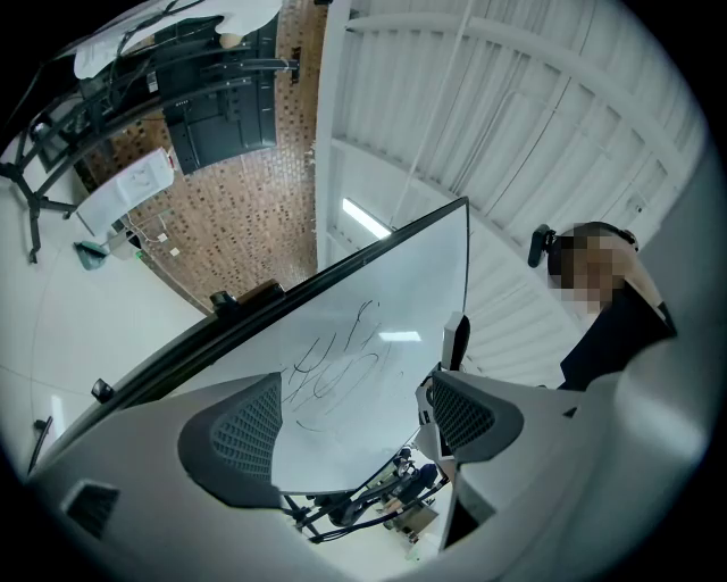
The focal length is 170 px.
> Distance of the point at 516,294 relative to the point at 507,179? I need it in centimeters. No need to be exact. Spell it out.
one hundred fifteen centimetres
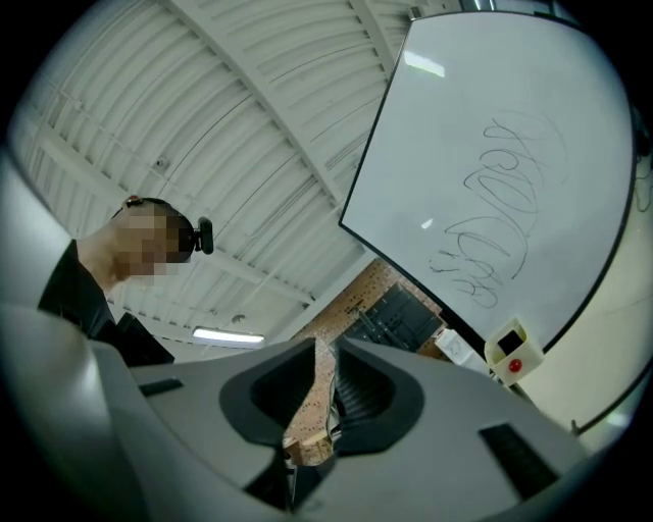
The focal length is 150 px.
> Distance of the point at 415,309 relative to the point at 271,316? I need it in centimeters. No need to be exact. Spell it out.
two hundred fifty-nine centimetres
